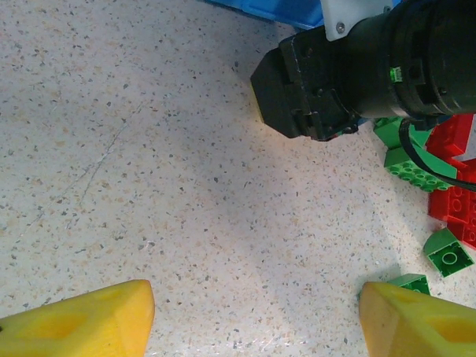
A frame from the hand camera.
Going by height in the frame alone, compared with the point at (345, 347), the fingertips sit higher.
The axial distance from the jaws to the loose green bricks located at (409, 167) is 20.1 cm.
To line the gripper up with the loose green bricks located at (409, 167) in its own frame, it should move 14.5 cm right and 4.3 cm down.
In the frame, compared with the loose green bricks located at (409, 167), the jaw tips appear lower.
